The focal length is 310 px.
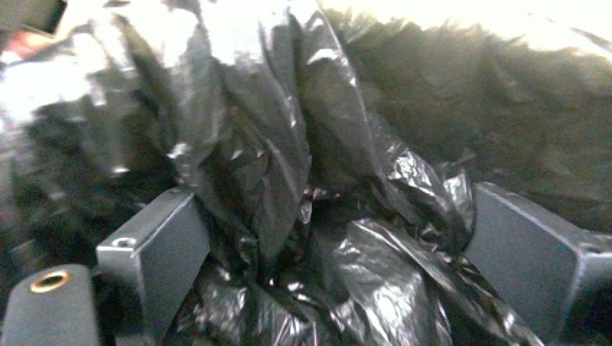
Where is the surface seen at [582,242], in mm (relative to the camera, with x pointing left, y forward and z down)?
(-57, 64, 14)

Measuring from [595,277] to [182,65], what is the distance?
0.333ft

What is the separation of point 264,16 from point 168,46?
26 millimetres

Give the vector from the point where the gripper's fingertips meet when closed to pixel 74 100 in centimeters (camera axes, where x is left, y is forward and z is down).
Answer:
(6.6, -3.5, -2.5)

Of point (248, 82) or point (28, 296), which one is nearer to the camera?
point (28, 296)

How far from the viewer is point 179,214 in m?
0.078

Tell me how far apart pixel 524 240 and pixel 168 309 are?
86 millimetres

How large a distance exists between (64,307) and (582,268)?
0.094 meters

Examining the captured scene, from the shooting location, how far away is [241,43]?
8.0cm

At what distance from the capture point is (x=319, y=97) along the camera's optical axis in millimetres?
91

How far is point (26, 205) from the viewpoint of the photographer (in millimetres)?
80

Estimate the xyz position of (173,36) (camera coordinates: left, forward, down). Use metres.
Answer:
(0.033, 0.079, -0.035)

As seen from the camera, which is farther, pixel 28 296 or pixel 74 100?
pixel 74 100

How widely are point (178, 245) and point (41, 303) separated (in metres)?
0.029

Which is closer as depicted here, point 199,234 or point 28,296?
point 28,296

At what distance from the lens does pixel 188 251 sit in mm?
83

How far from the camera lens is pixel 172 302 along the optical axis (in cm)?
7.5

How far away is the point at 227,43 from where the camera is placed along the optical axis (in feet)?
0.261

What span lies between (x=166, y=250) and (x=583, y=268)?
8.7 cm

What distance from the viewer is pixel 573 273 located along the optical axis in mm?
63

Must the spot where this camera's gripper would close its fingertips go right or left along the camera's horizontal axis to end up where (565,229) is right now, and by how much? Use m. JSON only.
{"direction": "right", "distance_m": 0.048}

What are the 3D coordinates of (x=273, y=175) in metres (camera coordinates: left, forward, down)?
(0.010, 0.093, 0.001)

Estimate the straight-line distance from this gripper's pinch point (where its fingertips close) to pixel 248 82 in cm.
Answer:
4.9

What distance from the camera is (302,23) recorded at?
0.083 metres
